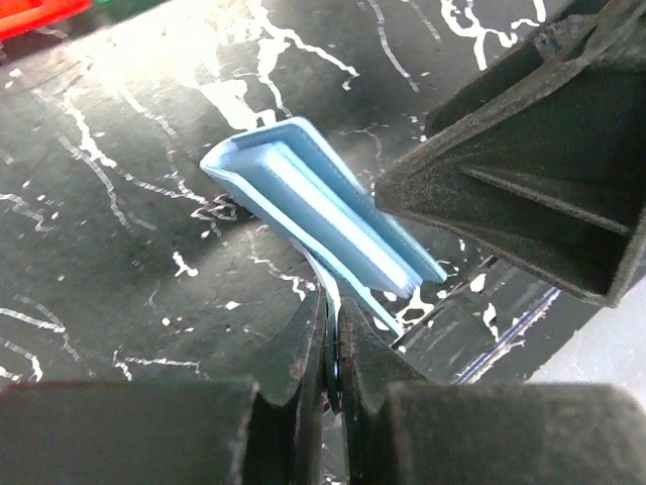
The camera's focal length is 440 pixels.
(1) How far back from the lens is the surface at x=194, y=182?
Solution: 216 mm.
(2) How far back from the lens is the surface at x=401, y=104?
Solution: 245 mm.
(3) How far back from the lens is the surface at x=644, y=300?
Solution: 394 mm.
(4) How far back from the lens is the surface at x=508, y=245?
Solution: 131 mm.
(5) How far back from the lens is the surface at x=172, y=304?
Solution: 228 mm.
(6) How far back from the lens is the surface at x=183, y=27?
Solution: 196 mm.
